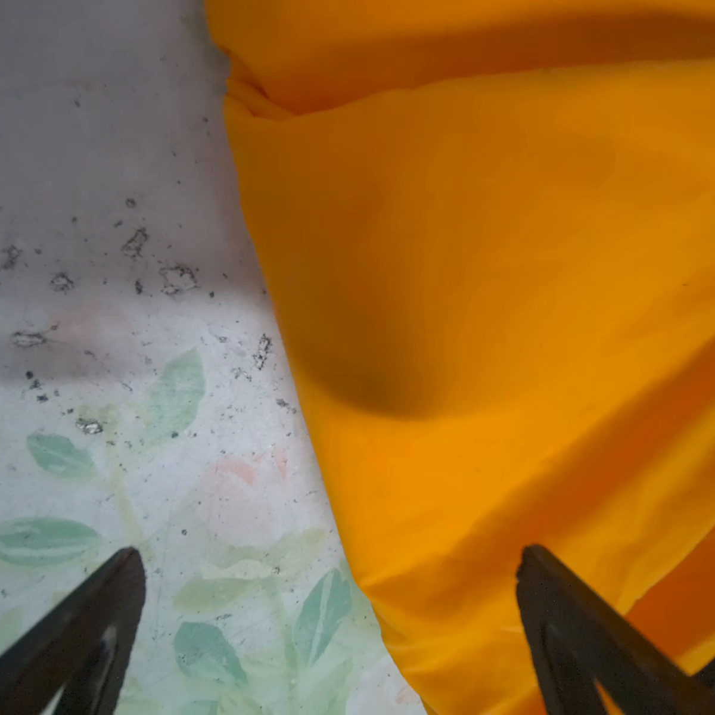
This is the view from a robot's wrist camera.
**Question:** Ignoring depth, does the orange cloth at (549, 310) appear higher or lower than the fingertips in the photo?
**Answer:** Higher.

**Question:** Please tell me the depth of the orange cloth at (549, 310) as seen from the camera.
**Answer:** 10.6 cm.

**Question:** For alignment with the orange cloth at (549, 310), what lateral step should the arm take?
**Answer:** Right: 5.8 cm.

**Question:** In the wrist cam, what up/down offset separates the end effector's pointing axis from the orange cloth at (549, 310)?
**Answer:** Up: 4.8 cm.

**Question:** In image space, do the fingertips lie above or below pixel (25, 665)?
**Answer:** Above.

